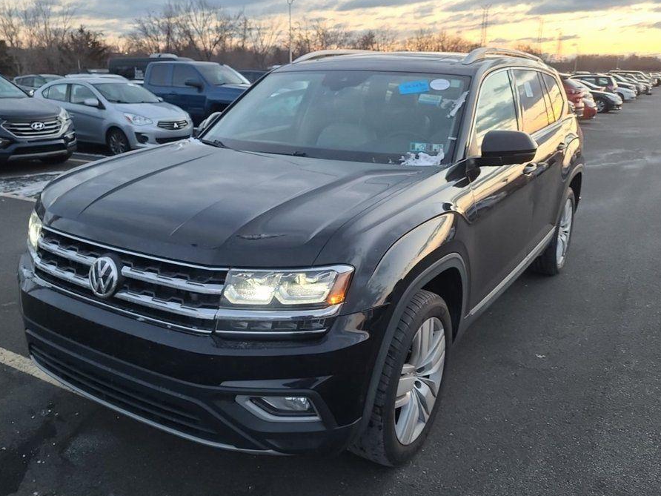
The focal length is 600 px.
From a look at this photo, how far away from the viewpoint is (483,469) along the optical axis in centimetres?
280

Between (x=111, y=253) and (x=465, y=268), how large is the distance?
5.58ft

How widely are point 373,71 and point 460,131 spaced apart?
2.70 feet

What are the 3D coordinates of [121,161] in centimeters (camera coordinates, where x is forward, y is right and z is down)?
(332, -117, -48)

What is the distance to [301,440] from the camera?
7.44 ft

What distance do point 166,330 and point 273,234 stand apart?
0.54m

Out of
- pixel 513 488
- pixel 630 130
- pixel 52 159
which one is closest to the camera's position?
pixel 513 488

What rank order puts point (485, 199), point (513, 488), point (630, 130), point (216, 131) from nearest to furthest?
point (513, 488) → point (485, 199) → point (216, 131) → point (630, 130)

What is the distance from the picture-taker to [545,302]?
488cm

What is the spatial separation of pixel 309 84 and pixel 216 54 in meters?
57.0

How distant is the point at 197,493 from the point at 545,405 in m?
1.95

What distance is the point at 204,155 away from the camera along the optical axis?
345 cm

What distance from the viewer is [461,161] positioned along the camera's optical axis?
3.21m

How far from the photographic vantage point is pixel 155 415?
2.36m

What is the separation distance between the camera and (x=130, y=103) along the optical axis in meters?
11.5

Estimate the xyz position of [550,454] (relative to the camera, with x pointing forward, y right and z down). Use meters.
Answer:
(2.93, 1.07, 1.01)

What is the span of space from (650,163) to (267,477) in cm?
1293

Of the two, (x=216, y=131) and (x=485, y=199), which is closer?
(x=485, y=199)

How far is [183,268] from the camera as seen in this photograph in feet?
7.39

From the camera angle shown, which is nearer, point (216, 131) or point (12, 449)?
point (12, 449)

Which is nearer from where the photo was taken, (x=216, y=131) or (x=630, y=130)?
(x=216, y=131)

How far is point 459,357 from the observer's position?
154 inches

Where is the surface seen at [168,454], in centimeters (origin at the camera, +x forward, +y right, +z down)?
(282, -77, 99)
